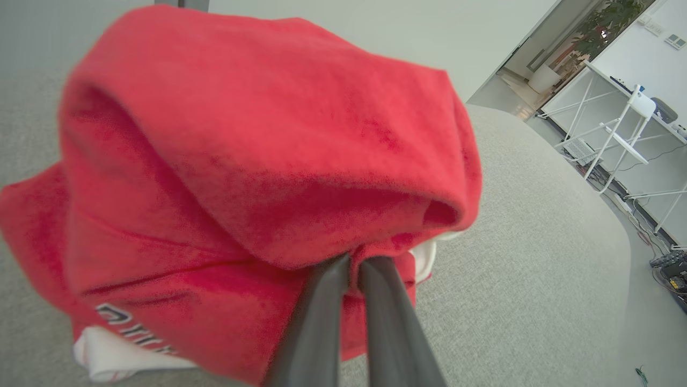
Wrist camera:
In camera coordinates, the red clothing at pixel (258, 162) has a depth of 6.5 centimeters.
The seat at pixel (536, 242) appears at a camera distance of 29.6 centimeters.
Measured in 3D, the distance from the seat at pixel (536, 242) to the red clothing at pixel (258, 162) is 34.1 centimeters.
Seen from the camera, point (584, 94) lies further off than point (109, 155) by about 283.0 centimeters.
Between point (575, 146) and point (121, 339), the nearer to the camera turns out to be point (121, 339).
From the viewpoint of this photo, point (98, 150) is 6.3 centimeters away.
